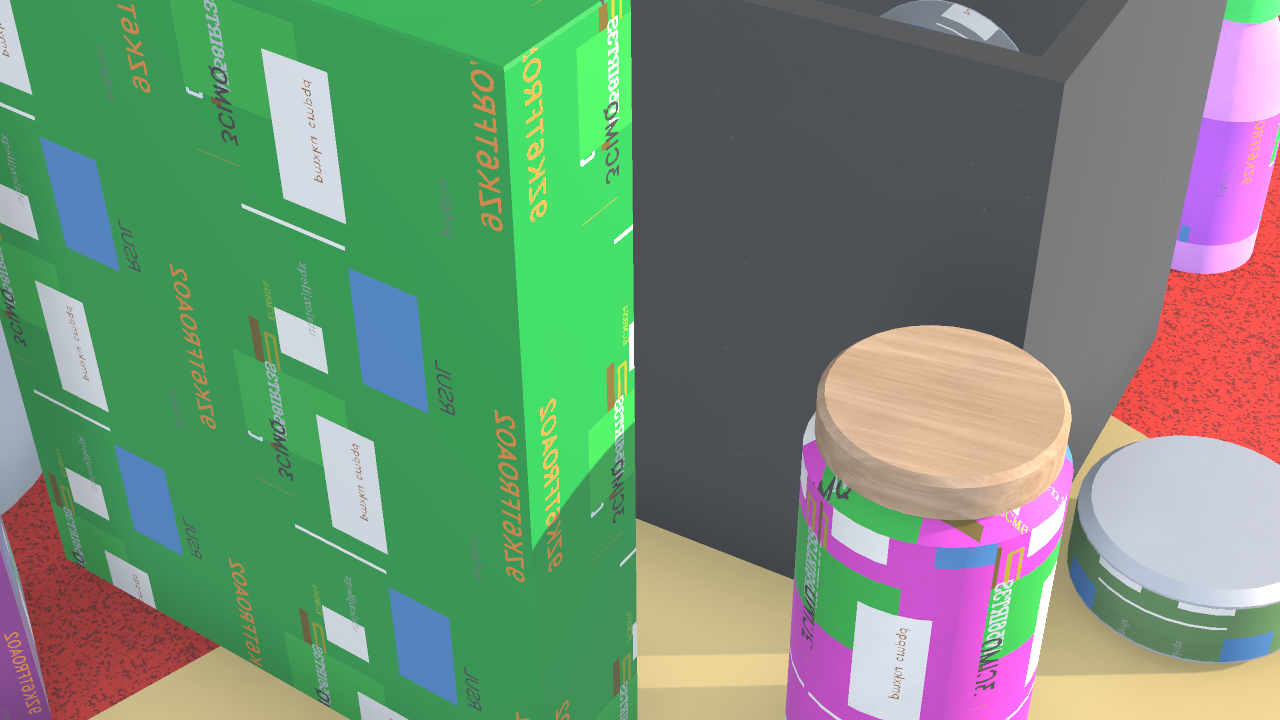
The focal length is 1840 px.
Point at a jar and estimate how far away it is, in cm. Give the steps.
Position in the image: (927, 529)
Endpoints: (798, 518), (1061, 535)
Apparent size = sqrt((1061 - 798)**2 + (535 - 518)**2) = 264 px
Real size ~ 7.0 cm
Distance from the camera = focal length * real size / apparent size = 1840 * 7.0 / 264 = 48.8 cm
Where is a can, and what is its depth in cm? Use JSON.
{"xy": [1182, 548], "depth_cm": 61.6}
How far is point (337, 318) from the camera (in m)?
0.488
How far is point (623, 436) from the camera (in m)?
0.516
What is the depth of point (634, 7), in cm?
54.9
